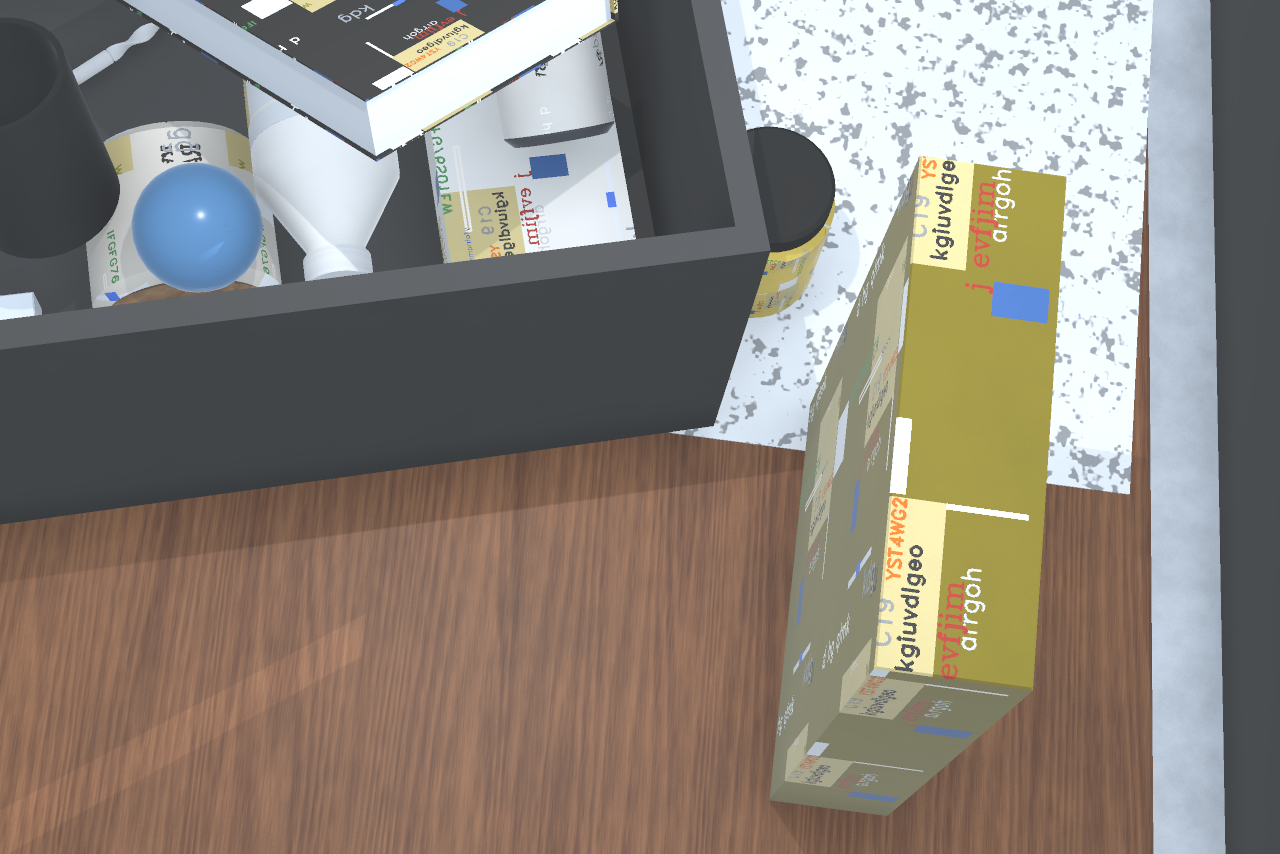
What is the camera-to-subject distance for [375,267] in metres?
1.105

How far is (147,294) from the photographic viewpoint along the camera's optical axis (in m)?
1.006

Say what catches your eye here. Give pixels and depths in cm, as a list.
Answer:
- box (924, 494): 78.9 cm

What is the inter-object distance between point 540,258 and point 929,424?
6.96 inches

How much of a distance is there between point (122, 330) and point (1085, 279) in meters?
0.509

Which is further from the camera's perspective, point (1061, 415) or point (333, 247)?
point (1061, 415)

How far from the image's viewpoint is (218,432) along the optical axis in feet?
3.222

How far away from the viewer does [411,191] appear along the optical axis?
1120 mm

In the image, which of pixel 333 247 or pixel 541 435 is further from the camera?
pixel 541 435

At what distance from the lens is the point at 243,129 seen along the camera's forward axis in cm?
112.4

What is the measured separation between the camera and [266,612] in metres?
1.050

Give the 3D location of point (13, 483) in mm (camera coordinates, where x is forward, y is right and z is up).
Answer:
(1001, -281, -25)

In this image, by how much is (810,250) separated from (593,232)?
4.14 inches

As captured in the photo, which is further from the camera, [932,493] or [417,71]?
[417,71]

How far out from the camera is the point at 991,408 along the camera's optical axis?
80.1 centimetres

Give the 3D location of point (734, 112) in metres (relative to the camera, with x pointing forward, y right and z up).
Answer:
(0.905, 0.038, 0.128)

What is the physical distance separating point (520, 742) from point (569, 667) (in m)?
0.042

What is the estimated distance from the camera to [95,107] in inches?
44.17
